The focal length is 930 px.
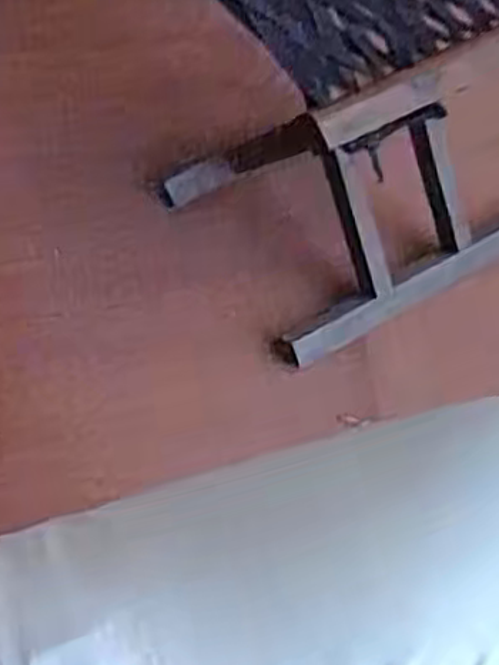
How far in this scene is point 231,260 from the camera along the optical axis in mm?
941

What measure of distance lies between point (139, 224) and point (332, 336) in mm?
246

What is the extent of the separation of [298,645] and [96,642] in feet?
0.213

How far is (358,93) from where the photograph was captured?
2.113 ft

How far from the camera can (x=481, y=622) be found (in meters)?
0.284

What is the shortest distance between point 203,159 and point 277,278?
0.151m

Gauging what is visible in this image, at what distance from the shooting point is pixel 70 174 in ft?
3.246

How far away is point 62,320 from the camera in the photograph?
3.072 feet

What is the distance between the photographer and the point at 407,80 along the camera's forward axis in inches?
25.30

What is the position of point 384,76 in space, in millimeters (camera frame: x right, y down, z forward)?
(94, -178, 651)

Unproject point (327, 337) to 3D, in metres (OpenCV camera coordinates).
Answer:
(0.072, 0.005, 0.867)

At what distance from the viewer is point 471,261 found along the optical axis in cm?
90.6

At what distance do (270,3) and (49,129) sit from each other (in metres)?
0.361

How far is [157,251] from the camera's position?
955mm

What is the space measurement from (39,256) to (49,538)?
2.137 ft

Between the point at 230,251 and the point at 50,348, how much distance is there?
20.6cm

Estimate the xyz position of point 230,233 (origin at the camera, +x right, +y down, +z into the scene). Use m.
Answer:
(-0.020, -0.101, 0.949)

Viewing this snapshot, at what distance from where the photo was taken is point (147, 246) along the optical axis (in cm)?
95.8
